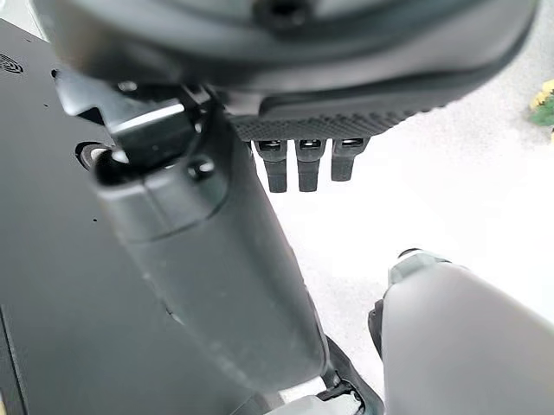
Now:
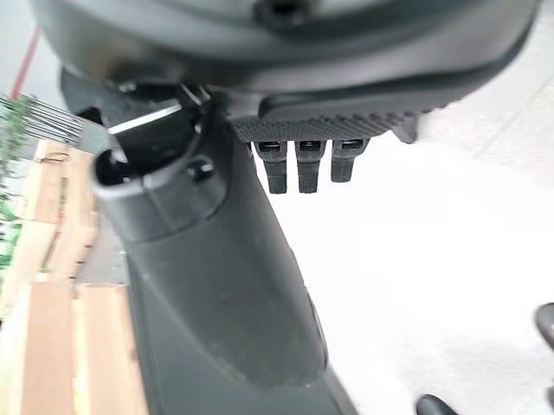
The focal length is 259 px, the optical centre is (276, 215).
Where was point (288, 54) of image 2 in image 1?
on the gripper
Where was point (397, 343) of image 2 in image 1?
hidden
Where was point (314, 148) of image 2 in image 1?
on the gripper
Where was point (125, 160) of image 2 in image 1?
on the gripper
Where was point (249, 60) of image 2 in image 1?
on the gripper
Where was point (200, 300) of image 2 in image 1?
on the gripper
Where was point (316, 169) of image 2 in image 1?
on the gripper
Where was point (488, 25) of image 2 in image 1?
on the gripper
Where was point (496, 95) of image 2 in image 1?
hidden
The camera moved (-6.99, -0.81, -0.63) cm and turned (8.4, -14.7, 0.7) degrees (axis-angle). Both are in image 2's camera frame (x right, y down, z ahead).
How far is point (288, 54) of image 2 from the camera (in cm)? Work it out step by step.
In image 1: it moves with the camera, so can't triangulate
Estimated depth ≈ 4.5 cm
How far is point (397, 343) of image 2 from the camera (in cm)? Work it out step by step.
In image 1: hidden, so can't triangulate
Estimated depth ≈ 52.2 cm
